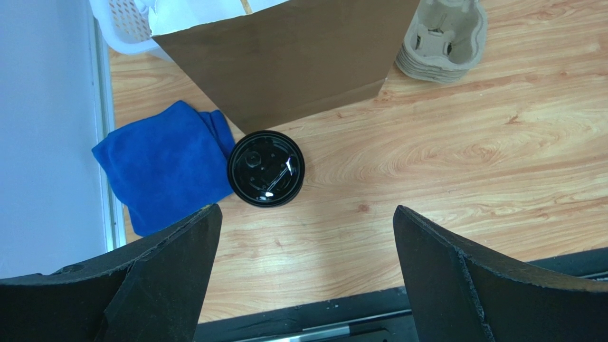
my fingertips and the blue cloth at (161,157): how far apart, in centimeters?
34.2 centimeters
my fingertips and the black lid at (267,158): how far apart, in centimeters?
23.2 centimeters
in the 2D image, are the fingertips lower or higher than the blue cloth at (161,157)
lower
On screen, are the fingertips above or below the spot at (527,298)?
above
